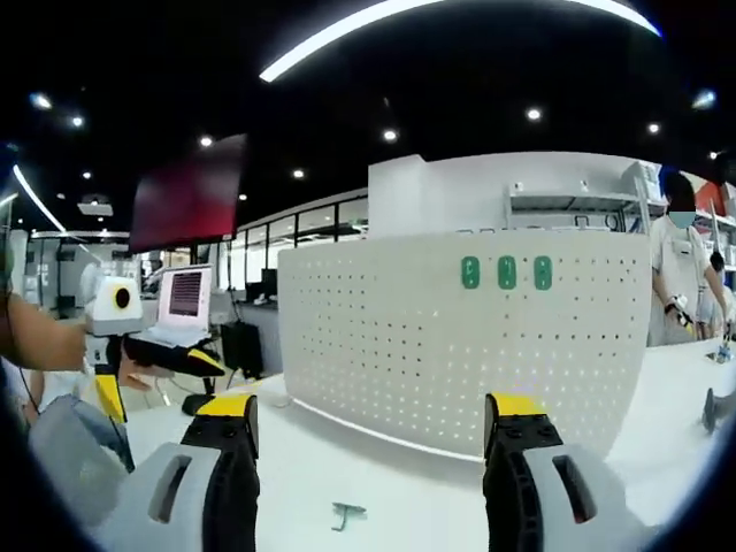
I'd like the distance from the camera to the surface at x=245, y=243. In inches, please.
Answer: ~218.4in.
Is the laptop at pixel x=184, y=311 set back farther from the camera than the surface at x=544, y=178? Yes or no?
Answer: No.
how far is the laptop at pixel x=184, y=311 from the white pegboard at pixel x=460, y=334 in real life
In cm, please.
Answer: ~86.7cm.
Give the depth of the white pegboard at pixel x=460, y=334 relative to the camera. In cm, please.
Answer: ~32.6cm.
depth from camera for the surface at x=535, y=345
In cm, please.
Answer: ~26.7cm.
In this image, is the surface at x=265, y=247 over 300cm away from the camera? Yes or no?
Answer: Yes.
